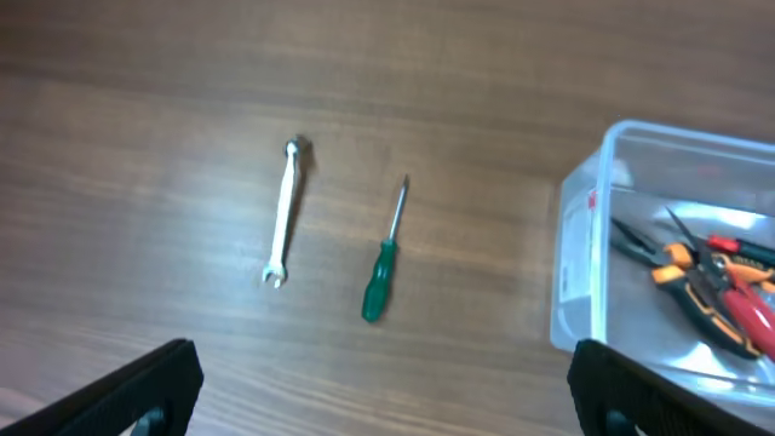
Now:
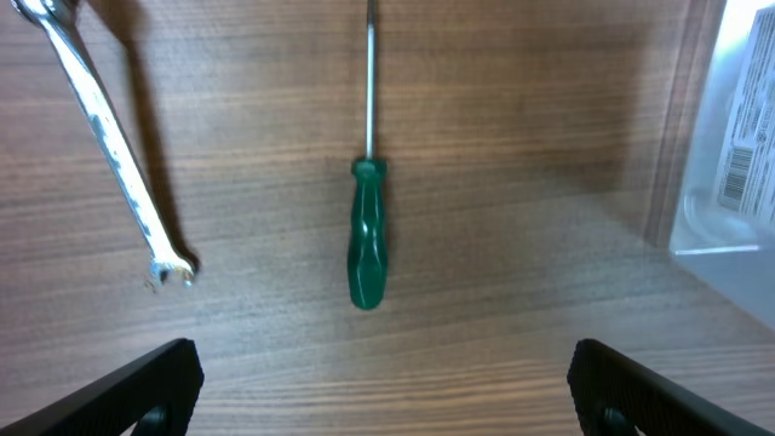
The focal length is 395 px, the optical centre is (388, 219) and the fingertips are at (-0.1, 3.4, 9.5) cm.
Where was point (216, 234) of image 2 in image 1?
[303, 263]
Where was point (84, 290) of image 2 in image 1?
[223, 273]
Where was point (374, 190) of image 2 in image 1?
[389, 254]
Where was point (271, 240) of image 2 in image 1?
[329, 273]
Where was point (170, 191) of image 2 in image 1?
[292, 236]
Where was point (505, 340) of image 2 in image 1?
[447, 383]
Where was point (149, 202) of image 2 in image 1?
[281, 236]
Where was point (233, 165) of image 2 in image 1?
[325, 231]
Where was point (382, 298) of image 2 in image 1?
[379, 317]
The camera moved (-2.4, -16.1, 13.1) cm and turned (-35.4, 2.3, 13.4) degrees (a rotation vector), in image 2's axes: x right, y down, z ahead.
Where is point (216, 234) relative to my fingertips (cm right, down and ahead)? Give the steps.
In image 1: (303, 263)
Lens distortion: small
With the camera's turn undone = (303, 263) rotated by (35.4, -2.3, -13.4) degrees = (257, 27)
Parallax in y = 27 - 234 = -207 px
Pixels from centre = 27 - 219 = -192 px
Depth = (focal length · move down - pixels from centre · move ahead) / parallax = (395 · (-16.1) - (-192) · 13.1) / (-207) = (-6359.5 - (-2515.2)) / (-207) = -3844.3 / (-207) = 18.6 cm
Right of the camera = (x - centre x) · depth / focal length = (216 - 388) · 18.6 / 395 = -8.1 cm
Down from the camera = (y - centre y) · depth / focal length = (234 - 219) · 18.6 / 395 = 0.7 cm
Offset = (right, down, depth) - fingertips = (-8.1, 0.7, 18.6) - (-0.1, 3.4, 9.5) = (-8.0, -2.7, 9.1) cm
Would the fingertips close on that exact spot? no
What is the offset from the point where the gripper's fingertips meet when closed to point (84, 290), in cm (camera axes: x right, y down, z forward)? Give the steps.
In image 1: (223, 273)
Lens distortion: small
With the camera's turn undone = (223, 273) rotated by (35.4, -2.3, -13.4) degrees = (177, 60)
Parallax in y = 60 - 290 = -230 px
Pixels from centre = 60 - 219 = -159 px
Depth = (focal length · move down - pixels from centre · move ahead) / parallax = (395 · (-16.1) - (-159) · 13.1) / (-230) = (-6359.5 - (-2082.9)) / (-230) = -4276.6 / (-230) = 18.6 cm
Right of the camera ≈ -14.6 cm
Down from the camera ≈ 3.4 cm
Offset = (right, down, depth) - fingertips = (-14.6, 3.4, 18.6) - (-0.1, 3.4, 9.5) = (-14.5, 0.0, 9.1) cm
Would the fingertips close on that exact spot? no
